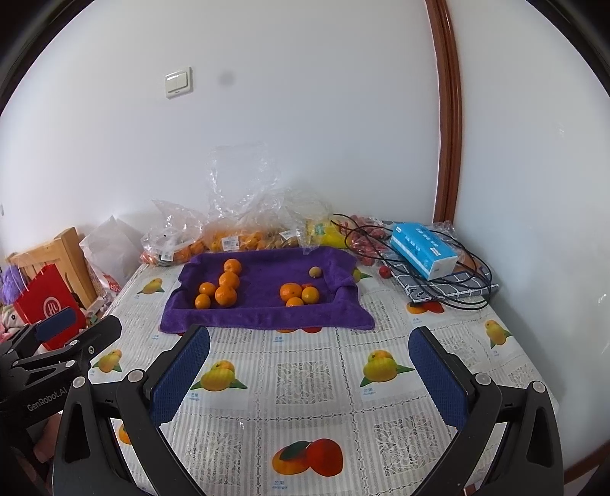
camera to the surface at (186, 103) longer than camera to the surface at (305, 303)? Answer: Yes
What is the distance between the camera and the surface at (114, 284)? Answer: ~0.594 m
What's the depth to the surface at (470, 219)? Answer: ~0.561 m
Please give distance of the surface at (114, 284) from the surface at (304, 348). Answer: ~0.702 m
Pick the farther one: the surface at (483, 153) or the surface at (420, 412). Answer: The surface at (483, 153)
I need the actual distance from the surface at (420, 412) to the surface at (470, 219), not the on-screen one. Answer: ~0.557 m
Has the surface at (304, 348) got more than 0.27 m of space between it and the camera? Answer: Yes
